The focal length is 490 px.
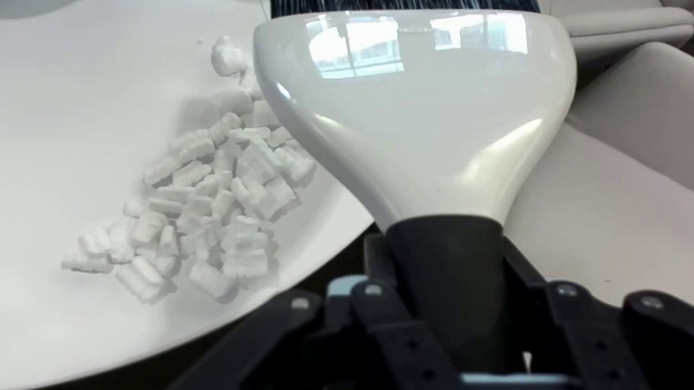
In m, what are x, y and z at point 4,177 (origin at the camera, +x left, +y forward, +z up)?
(0.256, 0.370, 0.013)

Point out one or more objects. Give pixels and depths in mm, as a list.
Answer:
- brush (417,110): 162 mm

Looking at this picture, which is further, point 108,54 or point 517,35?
point 108,54

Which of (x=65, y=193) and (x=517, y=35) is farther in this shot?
(x=65, y=193)

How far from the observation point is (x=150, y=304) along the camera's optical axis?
0.356 m

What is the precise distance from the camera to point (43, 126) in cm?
38.8

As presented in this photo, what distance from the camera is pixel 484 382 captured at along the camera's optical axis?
0.307 ft

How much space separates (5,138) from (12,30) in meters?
0.097

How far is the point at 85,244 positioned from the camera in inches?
14.18

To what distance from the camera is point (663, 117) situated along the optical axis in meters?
0.773

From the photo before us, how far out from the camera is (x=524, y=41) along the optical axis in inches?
6.75

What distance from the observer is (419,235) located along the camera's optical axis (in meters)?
0.144

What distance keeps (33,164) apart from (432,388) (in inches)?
15.44

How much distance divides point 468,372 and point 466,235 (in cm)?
4.1

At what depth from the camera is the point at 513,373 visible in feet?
0.401

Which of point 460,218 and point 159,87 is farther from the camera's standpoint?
point 159,87

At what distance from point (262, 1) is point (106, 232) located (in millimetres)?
249

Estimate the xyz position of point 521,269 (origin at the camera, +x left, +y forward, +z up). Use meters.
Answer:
(-0.050, 0.141, -0.022)
